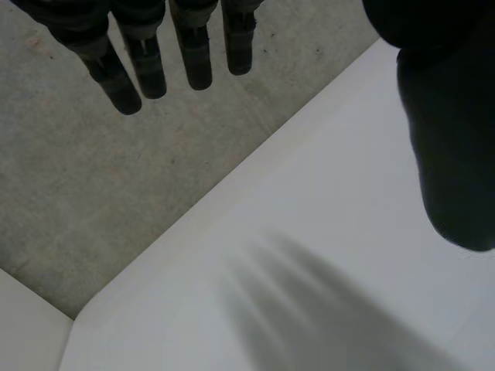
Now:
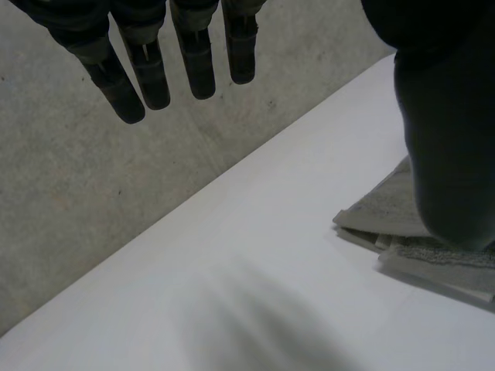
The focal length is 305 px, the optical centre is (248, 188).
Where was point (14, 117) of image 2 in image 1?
[66, 94]
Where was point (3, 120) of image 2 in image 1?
[57, 98]
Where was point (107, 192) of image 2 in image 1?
[161, 162]
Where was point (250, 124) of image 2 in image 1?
[297, 77]
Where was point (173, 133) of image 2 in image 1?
[219, 95]
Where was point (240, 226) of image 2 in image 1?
[305, 175]
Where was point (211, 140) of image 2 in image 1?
[258, 98]
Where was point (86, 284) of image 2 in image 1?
[152, 253]
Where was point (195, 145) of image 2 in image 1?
[242, 106]
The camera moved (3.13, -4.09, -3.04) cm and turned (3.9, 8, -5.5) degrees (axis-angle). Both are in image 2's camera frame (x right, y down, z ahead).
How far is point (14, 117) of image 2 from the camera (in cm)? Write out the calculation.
In image 1: (66, 94)
Lens distortion: small
Corrected for the turn = (66, 94) rotated by (-3.9, -8, 5.5) degrees = (18, 88)
Disparity in y = 88 - 117 = -29 px
Pixels from centre = 88 - 188 = -100 px
Depth = (focal length · move down - pixels from centre · move ahead) / disparity = (305 · (-4.09) - (-100) · (-3.04)) / (-29) = (-1247.45 - 304) / (-29) = -1551.45 / (-29) = 53.5 cm
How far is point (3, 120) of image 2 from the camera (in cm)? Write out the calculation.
In image 1: (57, 98)
Lens distortion: small
Corrected for the turn = (57, 98) rotated by (-3.9, -8, 5.5) degrees = (6, 91)
Disparity in y = 91 - 120 = -29 px
Pixels from centre = 91 - 188 = -97 px
Depth = (focal length · move down - pixels from centre · move ahead) / disparity = (305 · (-4.09) - (-97) · (-3.04)) / (-29) = (-1247.45 - 294.88) / (-29) = -1542.33 / (-29) = 53.2 cm
